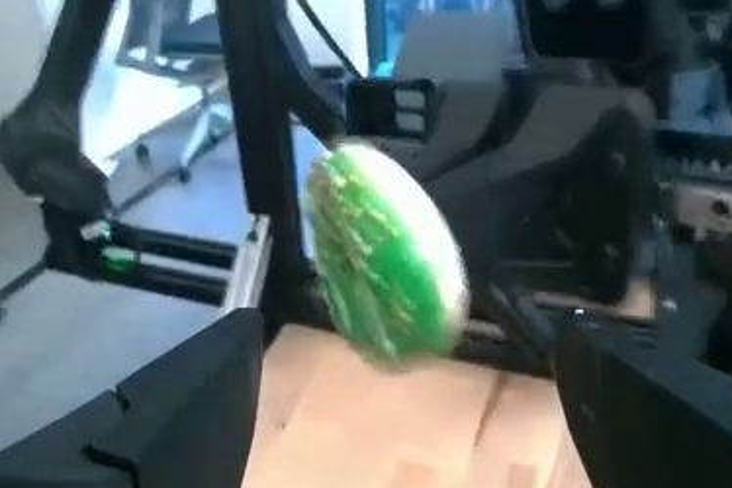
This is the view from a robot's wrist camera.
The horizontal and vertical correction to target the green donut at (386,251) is 0.4 centimeters left and 0.9 centimeters up.
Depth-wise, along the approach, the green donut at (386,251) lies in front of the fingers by 1.5 centimeters.
